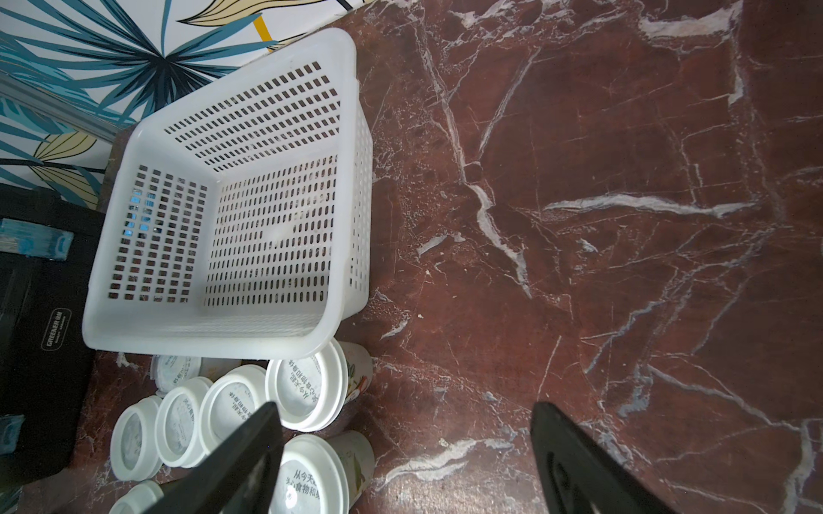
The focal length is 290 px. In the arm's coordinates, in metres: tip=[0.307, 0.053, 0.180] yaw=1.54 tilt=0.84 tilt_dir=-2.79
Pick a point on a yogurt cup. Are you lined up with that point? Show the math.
Yogurt cup: pixel (313, 384)
Where the gripper would land if lowered straight down: (483, 375)
Error right in the image ≈ -0.125 m
Error up in the image ≈ -0.006 m
Image right, in the arm's axes = (cos(yaw), sin(yaw)) = (cos(1.54), sin(1.54)) = (0.031, 1.000)
Image up, in the arm's axes = (-sin(yaw), cos(yaw)) = (-1.000, 0.031)
Move = error right * image right + error up * image up = -0.125 * (0.031, 1.000) + (-0.006) * (-1.000, 0.031) = (0.002, -0.125) m
Target = tip + move = (0.307, 0.053) + (0.002, -0.125) = (0.309, -0.072) m
Length of the move = sqrt(0.002^2 + (-0.125)^2) = 0.125 m
Lined up (within 0.02 m)? 0.125 >= 0.02, so no
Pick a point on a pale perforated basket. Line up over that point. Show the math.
Pale perforated basket: pixel (229, 270)
Where the gripper would land if lowered straight down: (483, 375)
Error right in the image ≈ -0.326 m
Error up in the image ≈ 0.113 m
Image right, in the arm's axes = (cos(yaw), sin(yaw)) = (cos(1.54), sin(1.54)) = (0.031, 1.000)
Image up, in the arm's axes = (-sin(yaw), cos(yaw)) = (-1.000, 0.031)
Move = error right * image right + error up * image up = -0.326 * (0.031, 1.000) + 0.113 * (-1.000, 0.031) = (-0.123, -0.322) m
Target = tip + move = (0.307, 0.053) + (-0.123, -0.322) = (0.184, -0.269) m
Length of the move = sqrt((-0.123)^2 + (-0.322)^2) = 0.345 m
Lined up to begin with (within 0.02 m)? 0.345 >= 0.02, so no
